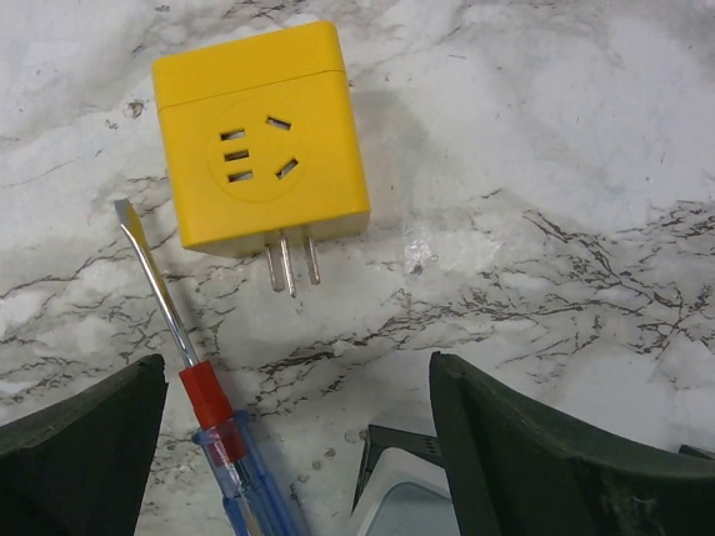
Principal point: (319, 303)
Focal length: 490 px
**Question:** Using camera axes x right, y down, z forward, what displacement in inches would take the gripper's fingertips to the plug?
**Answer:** -0.5, -2.8, -0.2

